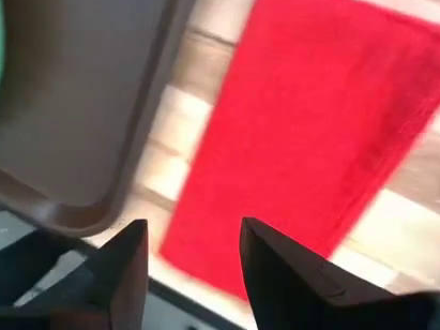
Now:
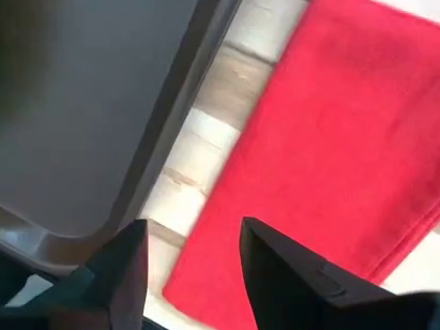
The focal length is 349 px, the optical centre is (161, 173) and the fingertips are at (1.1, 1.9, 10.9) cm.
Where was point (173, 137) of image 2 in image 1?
[151, 120]
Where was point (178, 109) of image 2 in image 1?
[154, 95]
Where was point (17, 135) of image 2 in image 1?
[30, 119]
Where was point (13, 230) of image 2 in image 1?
[32, 202]
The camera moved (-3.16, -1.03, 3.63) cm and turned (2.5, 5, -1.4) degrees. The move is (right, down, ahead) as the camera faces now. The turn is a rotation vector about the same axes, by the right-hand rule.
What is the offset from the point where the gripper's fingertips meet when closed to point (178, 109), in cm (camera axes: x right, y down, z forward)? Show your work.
In image 1: (154, 95)
Lens distortion: small
With the camera's turn undone = (154, 95) rotated by (-2.5, -5, 1.4) degrees = (125, 110)
Disparity in x = 125 - 178 = -53 px
Pixels from centre = 125 - 161 = -36 px
Depth = (focal length * move right - pixels from centre * move ahead) / disparity = (349 * (-3.16) - (-36) * 3.63) / (-53) = (-1102.84 - (-130.68)) / (-53) = -972.16 / (-53) = 18.3 cm
Right of the camera = (x - centre x) * depth / focal length = (178 - 161) * 18.3 / 349 = 0.9 cm
Down from the camera = (y - centre y) * depth / focal length = (109 - 173) * 18.3 / 349 = -3.4 cm
From the fingertips = (right, down, depth) - fingertips = (0.9, -3.4, 18.3) - (1.1, 1.9, 10.9) = (-0.2, -5.3, 7.4) cm
Between the fingers? no
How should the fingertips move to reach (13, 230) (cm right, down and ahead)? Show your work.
In image 1: (32, 202)
Lens distortion: small
With the camera's turn undone = (32, 202) rotated by (-2.5, -5, 1.4) degrees = (-5, 215)
Disparity in x = -5 - 13 = -18 px
Pixels from centre = -5 - 161 = -166 px
Depth = (focal length * move right - pixels from centre * move ahead) / disparity = (349 * (-3.16) - (-166) * 3.63) / (-18) = (-1102.84 - (-602.58)) / (-18) = -500.26 / (-18) = 27.8 cm
Right of the camera = (x - centre x) * depth / focal length = (13 - 161) * 27.8 / 349 = -11.8 cm
Down from the camera = (y - centre y) * depth / focal length = (230 - 173) * 27.8 / 349 = 4.5 cm
From the fingertips = (right, down, depth) - fingertips = (-11.8, 4.5, 27.8) - (1.1, 1.9, 10.9) = (-12.9, 2.6, 16.9) cm
Between the fingers? no
